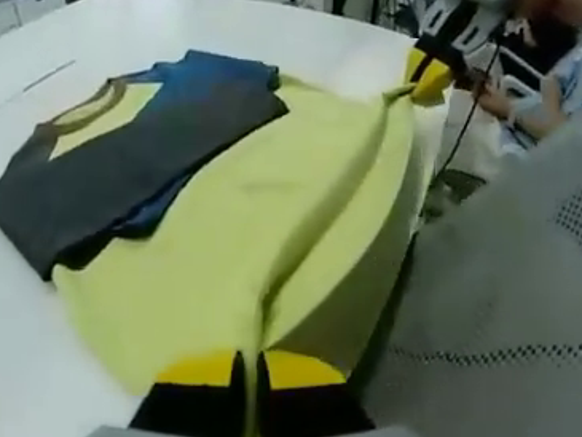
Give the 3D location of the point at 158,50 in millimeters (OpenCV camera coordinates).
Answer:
(-208, -275, 467)

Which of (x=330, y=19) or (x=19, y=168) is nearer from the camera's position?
(x=19, y=168)

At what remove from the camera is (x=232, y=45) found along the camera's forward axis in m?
0.482

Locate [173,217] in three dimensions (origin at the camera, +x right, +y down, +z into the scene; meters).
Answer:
(-0.087, 0.000, 0.238)

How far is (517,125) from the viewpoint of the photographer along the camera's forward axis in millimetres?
773

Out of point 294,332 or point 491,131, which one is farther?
point 491,131

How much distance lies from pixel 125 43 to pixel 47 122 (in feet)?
0.860

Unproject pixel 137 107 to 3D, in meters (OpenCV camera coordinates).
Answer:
(-0.170, -0.126, 0.336)

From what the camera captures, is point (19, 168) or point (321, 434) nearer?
point (321, 434)

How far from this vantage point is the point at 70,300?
186 millimetres

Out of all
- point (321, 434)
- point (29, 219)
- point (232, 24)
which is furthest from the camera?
point (232, 24)

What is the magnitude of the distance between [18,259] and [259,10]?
0.670m

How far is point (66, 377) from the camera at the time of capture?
0.520 feet

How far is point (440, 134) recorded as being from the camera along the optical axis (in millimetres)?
353

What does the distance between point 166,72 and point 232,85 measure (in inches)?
4.17

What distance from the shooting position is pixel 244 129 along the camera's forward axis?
311mm

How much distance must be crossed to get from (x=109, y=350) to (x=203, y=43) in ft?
1.587

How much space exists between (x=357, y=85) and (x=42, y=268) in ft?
1.344

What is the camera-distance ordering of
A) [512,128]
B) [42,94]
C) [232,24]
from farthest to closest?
1. [512,128]
2. [232,24]
3. [42,94]

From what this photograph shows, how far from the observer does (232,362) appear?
0.335ft

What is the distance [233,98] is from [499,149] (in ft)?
2.439

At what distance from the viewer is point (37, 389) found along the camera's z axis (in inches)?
5.81

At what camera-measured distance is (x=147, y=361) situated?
0.164 m
